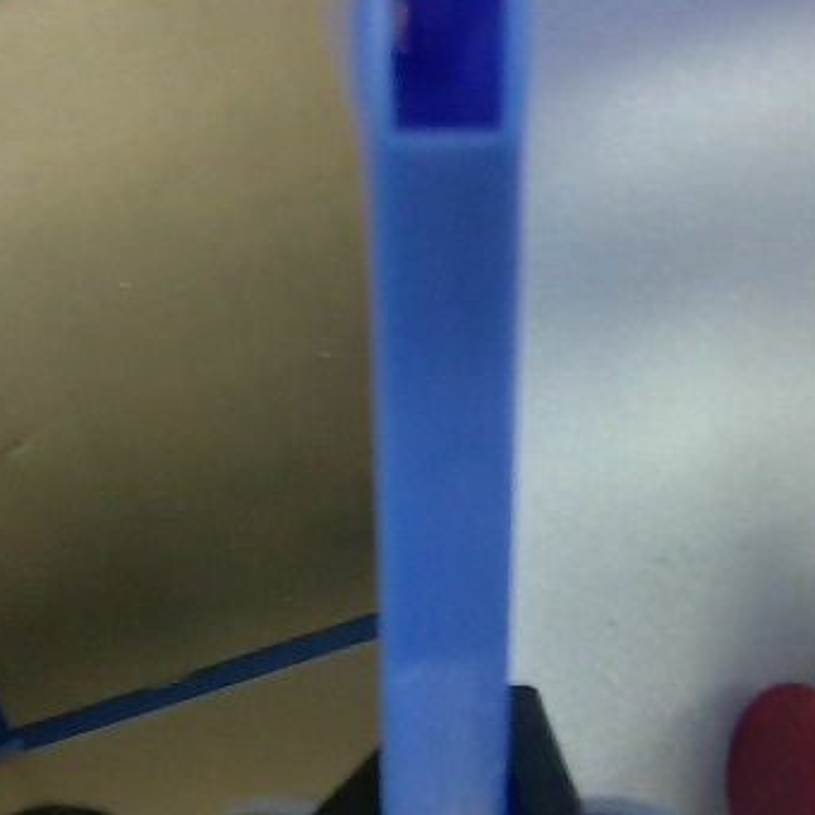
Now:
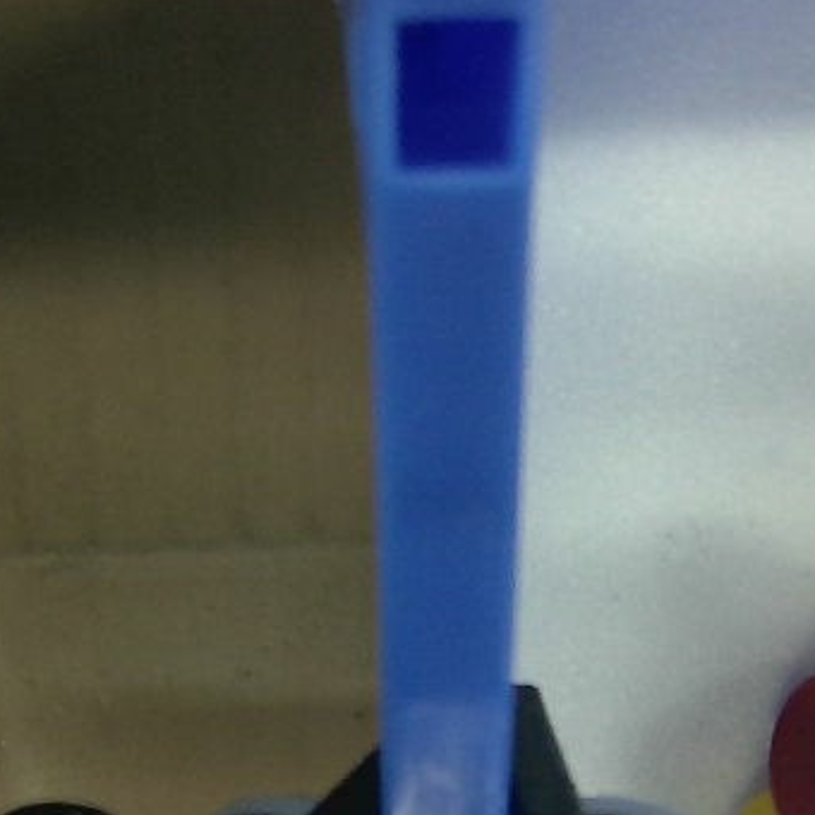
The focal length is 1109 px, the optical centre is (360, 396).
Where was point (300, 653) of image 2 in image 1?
out of view
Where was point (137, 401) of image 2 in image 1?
out of view
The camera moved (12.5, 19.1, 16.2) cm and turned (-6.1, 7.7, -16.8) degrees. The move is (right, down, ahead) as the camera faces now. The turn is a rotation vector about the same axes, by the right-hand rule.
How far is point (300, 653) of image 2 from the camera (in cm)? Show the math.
Match in image 1: out of view, so can't triangulate
Depth: about 32.8 cm
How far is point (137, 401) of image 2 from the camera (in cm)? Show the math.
Match in image 1: out of view, so can't triangulate
Depth: about 29.6 cm
